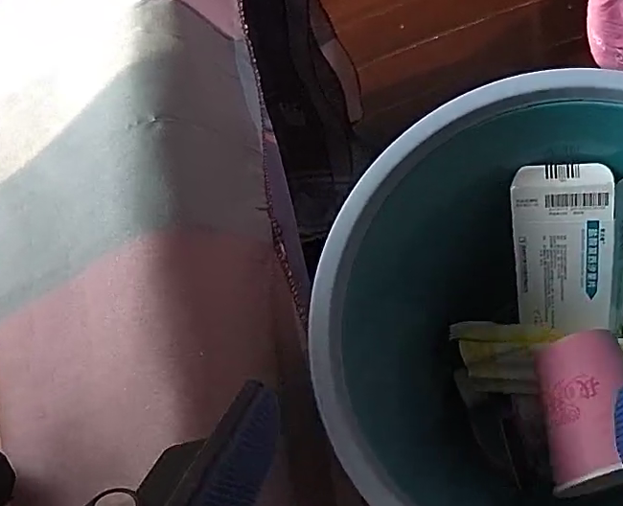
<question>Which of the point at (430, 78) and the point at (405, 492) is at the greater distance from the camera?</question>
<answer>The point at (430, 78), I'd say.</answer>
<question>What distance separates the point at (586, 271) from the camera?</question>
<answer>The depth is 0.325 meters.</answer>
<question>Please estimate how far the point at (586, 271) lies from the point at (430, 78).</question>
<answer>Around 0.562 meters.</answer>
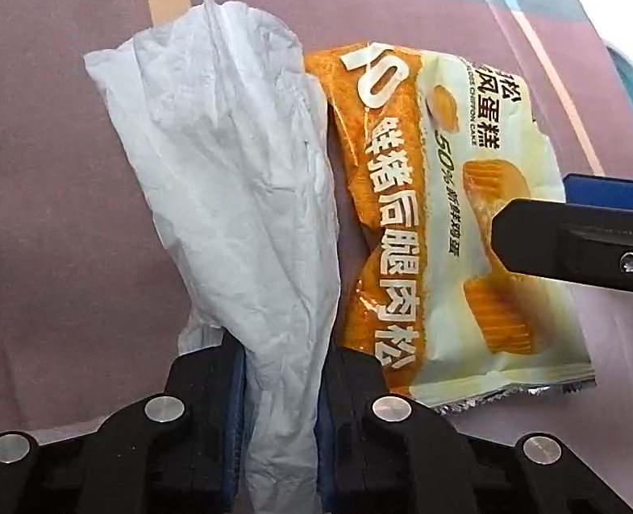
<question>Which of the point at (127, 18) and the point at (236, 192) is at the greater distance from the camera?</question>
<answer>The point at (127, 18), I'd say.</answer>
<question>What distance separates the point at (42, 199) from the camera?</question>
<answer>The depth is 0.112 meters.</answer>
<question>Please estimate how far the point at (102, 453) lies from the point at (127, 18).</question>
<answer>Around 0.131 meters.</answer>
